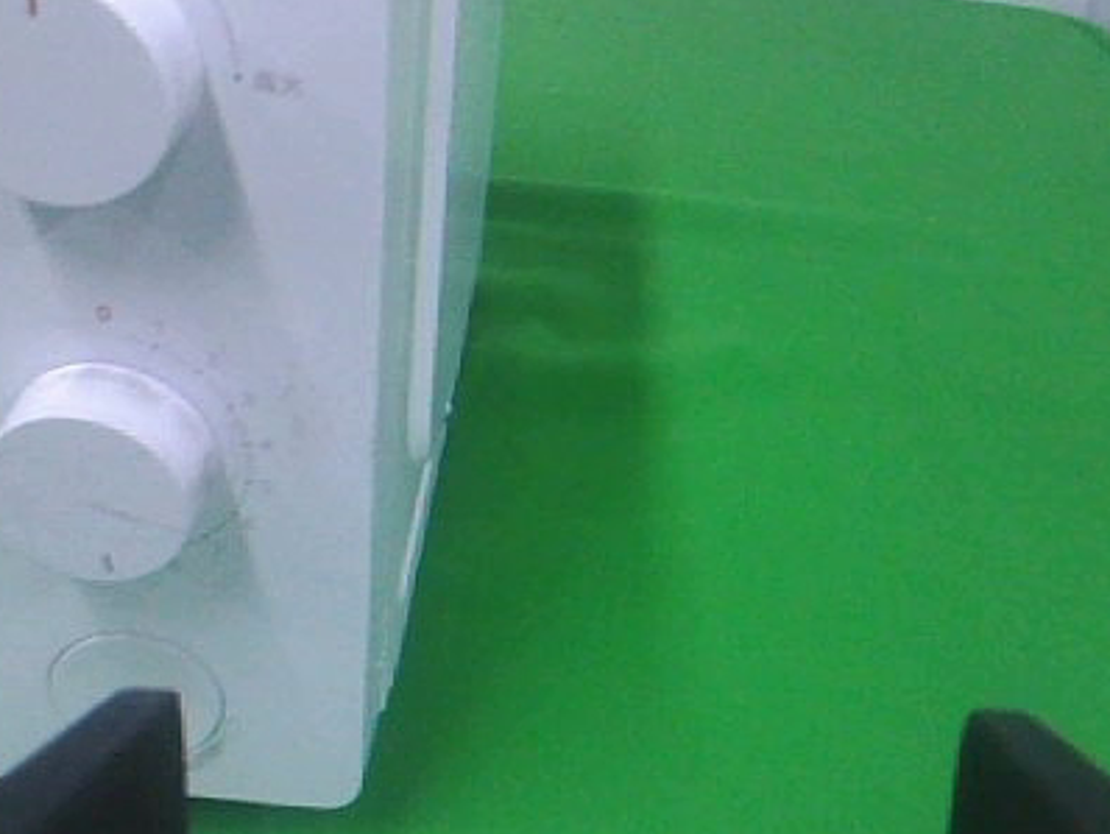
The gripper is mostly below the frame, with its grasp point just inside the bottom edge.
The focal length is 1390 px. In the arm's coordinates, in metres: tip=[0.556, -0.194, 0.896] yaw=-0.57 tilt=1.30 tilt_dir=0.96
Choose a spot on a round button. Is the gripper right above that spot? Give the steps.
Round button: pixel (59, 54)
Spot straight below the gripper: below the picture
Gap right in the picture ≈ -0.075 m
Gap up in the picture ≈ 0.119 m
Picture right, in the arm's axes = (cos(yaw), sin(yaw)) = (cos(-0.57), sin(-0.57)) = (0.842, -0.540)
Picture up, in the arm's axes = (-sin(yaw), cos(yaw)) = (0.540, 0.842)
Move = gap right × picture right + gap up × picture up = -0.075 × (0.842, -0.540) + 0.119 × (0.540, 0.842) = (0.001, 0.141) m
Target = tip + move = (0.556, -0.194) + (0.001, 0.141) = (0.557, -0.053) m
Length of the move = √(0.001² + 0.141²) = 0.141 m
Lined up (within 0.02 m)? 0.141 ≥ 0.02, so no
